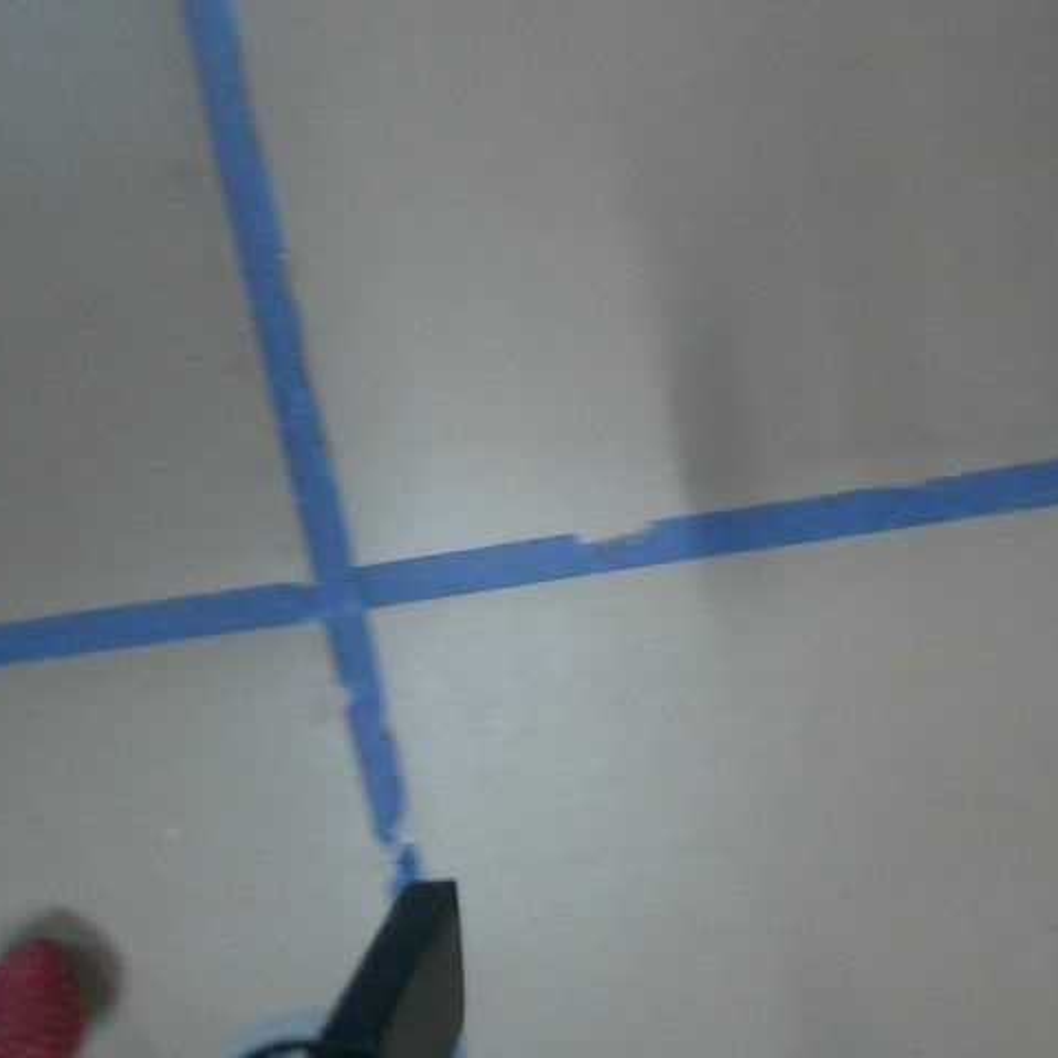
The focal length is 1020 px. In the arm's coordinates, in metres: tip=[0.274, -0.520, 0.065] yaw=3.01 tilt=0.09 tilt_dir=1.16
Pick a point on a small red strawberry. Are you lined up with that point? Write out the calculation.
Small red strawberry: at (29, 1012)
Where the gripper would land: (746, 727)
Offset right in the image ≈ -0.166 m
Offset up in the image ≈ -0.061 m
Image right, in the arm's axes = (cos(yaw), sin(yaw)) = (cos(3.01), sin(3.01)) = (-0.991, 0.131)
Image up, in the arm's axes = (-sin(yaw), cos(yaw)) = (-0.131, -0.991)
Move = offset right × image right + offset up × image up = -0.166 × (-0.991, 0.131) + (-0.061) × (-0.131, -0.991) = (0.172, 0.039) m
Goal = tip + move = (0.274, -0.520) + (0.172, 0.039) = (0.446, -0.481) m
Distance to move = √(0.172² + 0.039²) = 0.176 m
Lined up (within 0.02 m)? 0.176 ≥ 0.02, so no
